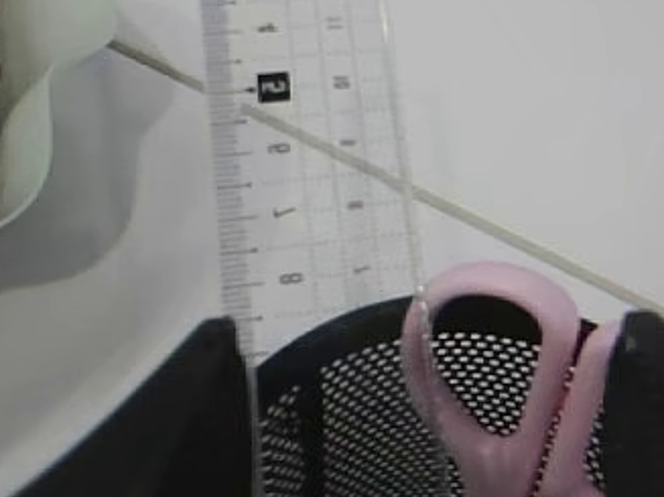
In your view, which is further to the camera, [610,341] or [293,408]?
[293,408]

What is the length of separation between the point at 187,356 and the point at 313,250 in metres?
0.045

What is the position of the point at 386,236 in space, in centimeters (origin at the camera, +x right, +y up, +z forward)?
(0.8, 0.2, 15.4)

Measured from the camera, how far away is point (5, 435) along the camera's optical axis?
26.8cm

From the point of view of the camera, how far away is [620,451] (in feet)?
0.371

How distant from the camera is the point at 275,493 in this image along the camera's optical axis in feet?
0.548

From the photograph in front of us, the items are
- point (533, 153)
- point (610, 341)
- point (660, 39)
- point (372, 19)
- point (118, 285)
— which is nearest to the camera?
point (610, 341)

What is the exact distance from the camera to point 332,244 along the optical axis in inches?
6.00

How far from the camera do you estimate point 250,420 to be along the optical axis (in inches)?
4.71

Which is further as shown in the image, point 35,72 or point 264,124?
point 35,72

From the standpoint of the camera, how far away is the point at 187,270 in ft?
0.988

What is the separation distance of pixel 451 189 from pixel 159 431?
0.771 ft

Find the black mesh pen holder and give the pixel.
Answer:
[439, 495]

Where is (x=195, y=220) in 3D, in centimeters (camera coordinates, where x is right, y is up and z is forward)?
(-4.2, 0.9, 31.4)

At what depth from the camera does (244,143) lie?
15.3 centimetres

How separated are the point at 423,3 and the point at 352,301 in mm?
259

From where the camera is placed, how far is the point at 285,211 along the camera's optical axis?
0.152 meters

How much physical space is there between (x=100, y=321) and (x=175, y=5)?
0.152 meters
